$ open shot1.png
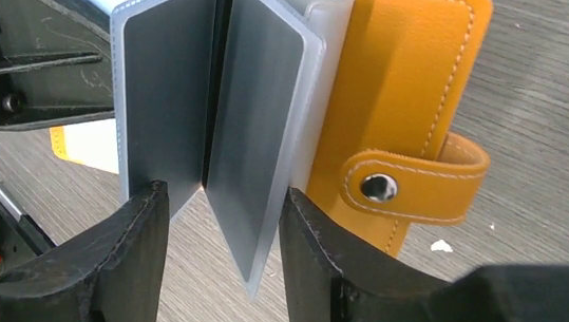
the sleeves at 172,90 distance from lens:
128 mm
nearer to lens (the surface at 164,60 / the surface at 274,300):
the surface at 164,60
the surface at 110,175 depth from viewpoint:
373 mm
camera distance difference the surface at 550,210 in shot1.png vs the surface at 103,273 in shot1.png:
161 mm
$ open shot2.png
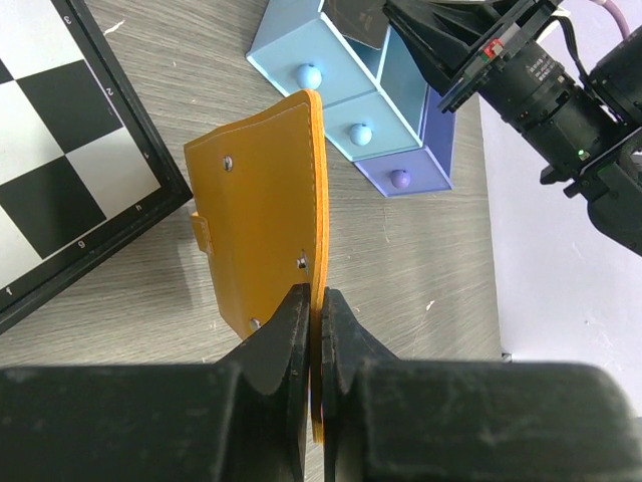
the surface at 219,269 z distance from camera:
202 mm
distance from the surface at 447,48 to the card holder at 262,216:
257 mm
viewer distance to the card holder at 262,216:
151 mm
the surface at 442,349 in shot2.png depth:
567 mm
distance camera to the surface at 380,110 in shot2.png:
348 mm
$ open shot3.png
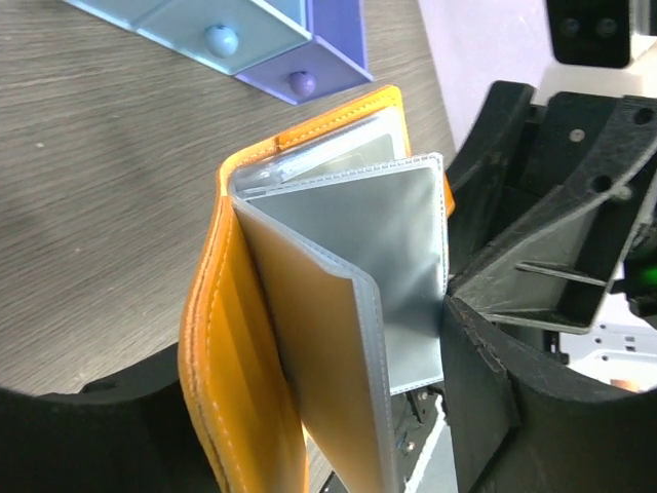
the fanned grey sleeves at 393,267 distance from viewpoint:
128 mm
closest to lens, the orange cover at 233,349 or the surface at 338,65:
the orange cover at 233,349
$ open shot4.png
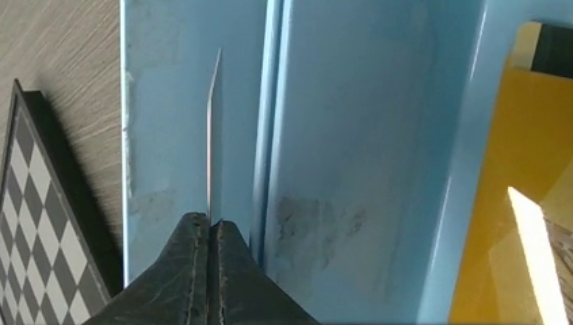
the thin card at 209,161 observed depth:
202 mm
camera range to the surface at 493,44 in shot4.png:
164 mm
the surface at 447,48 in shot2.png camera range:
331 mm
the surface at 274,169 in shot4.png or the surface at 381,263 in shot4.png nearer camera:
the surface at 274,169 in shot4.png
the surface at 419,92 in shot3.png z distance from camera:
606 mm
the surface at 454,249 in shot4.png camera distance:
185 mm
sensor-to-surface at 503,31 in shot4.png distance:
161 mm
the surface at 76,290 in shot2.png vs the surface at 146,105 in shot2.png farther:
the surface at 146,105 in shot2.png
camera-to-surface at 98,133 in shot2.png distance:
213 mm
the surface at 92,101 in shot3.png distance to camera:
245 mm
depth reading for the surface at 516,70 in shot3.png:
627 mm
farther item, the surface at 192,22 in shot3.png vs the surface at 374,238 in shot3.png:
the surface at 192,22 in shot3.png
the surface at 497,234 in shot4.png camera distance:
166 mm
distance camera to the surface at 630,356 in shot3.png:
411 mm
